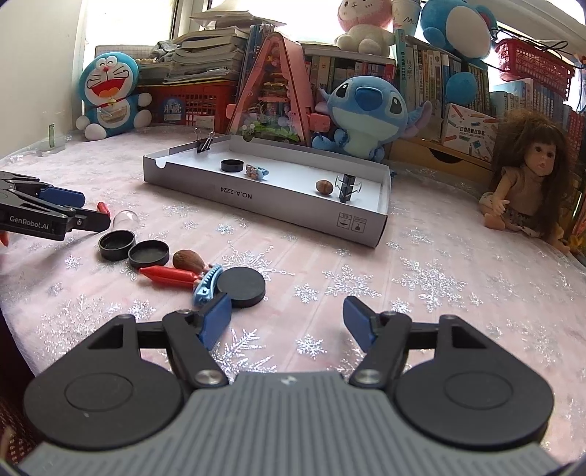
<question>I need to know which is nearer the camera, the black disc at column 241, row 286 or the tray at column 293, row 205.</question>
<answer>The black disc</answer>
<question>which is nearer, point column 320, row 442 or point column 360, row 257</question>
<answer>Point column 320, row 442</answer>
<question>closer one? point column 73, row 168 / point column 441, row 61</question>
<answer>Point column 73, row 168</answer>
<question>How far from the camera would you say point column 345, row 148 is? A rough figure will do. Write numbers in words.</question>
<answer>Eighteen inches</answer>
